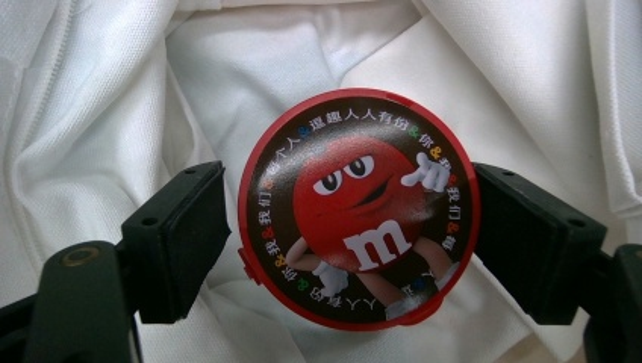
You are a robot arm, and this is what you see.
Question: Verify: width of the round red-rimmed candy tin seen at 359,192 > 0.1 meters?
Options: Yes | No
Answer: No

